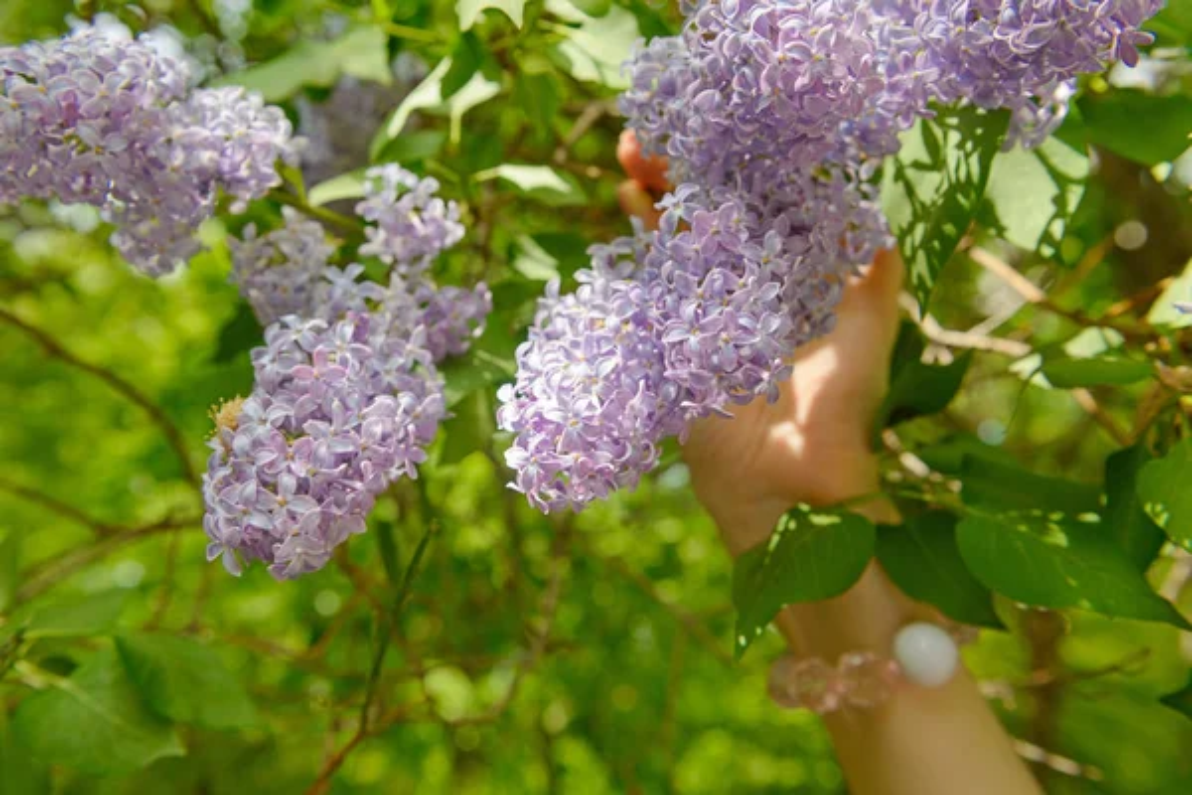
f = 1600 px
What length does the pointed green leaf at (1059, 565) have? around 73 millimeters
Tell me how long the beaded bracelet at (869, 670) is, end to end. around 72 millimeters
Looking at this photo, is the lilac flower cluster at (334, 386) or the beaded bracelet at (869, 670) farther from where the picture was taken? the beaded bracelet
Distance of the pointed green leaf at (1059, 565) from the lens? around 461 millimeters
